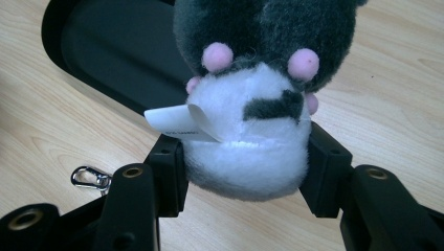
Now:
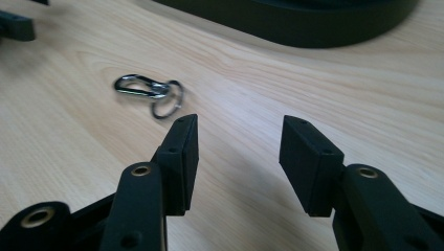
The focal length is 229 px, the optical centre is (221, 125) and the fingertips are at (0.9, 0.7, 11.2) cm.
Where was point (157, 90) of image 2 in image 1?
[104, 182]
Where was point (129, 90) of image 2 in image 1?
[83, 184]
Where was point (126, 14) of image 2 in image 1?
[61, 94]
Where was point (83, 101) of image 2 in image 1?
[52, 186]
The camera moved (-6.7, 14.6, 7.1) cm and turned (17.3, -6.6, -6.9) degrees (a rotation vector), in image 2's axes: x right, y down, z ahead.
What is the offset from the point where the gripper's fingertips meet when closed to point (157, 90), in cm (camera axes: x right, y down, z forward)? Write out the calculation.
In image 1: (104, 182)
Lens distortion: small
With the camera's turn undone = (104, 182) rotated by (-17.3, 6.6, 6.9) degrees = (114, 243)
Disparity in y = 243 − 90 = 153 px
Pixels from centre = 243 − 125 = 118 px
Depth = (focal length × move down − pixels from centre × move ahead) ÷ disparity = (229 × 14.6 − 118 × 7.1) ÷ 153 = (3343.4 − 837.8) ÷ 153 = 2505.6 ÷ 153 = 16.4 cm
Right of the camera = (x − centre x) × depth ÷ focal length = (157 − 221) × 16.4 ÷ 229 = -4.6 cm
Down from the camera = (y − centre y) × depth ÷ focal length = (90 − 125) × 16.4 ÷ 229 = -2.5 cm
From the fingertips = (right, down, depth) − fingertips = (-4.6, -2.5, 16.4) − (0.9, 0.7, 11.2) = (-5.5, -3.2, 5.2) cm
Between the fingers? no
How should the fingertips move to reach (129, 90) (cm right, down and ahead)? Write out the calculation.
In image 1: (83, 184)
Lens distortion: small
With the camera's turn undone = (83, 184) rotated by (-17.3, 6.6, 6.9) degrees = (93, 242)
Disparity in y = 242 − 90 = 152 px
Pixels from centre = 242 − 125 = 117 px
Depth = (focal length × move down − pixels from centre × move ahead) ÷ disparity = (229 × 14.6 − 117 × 7.1) ÷ 152 = (3343.4 − 830.7) ÷ 152 = 2512.7 ÷ 152 = 16.5 cm
Right of the camera = (x − centre x) × depth ÷ focal length = (129 − 221) × 16.5 ÷ 229 = -6.6 cm
Down from the camera = (y − centre y) × depth ÷ focal length = (90 − 125) × 16.5 ÷ 229 = -2.5 cm
From the fingertips = (right, down, depth) − fingertips = (-6.6, -2.5, 16.5) − (0.9, 0.7, 11.2) = (-7.5, -3.2, 5.3) cm
Between the fingers? no
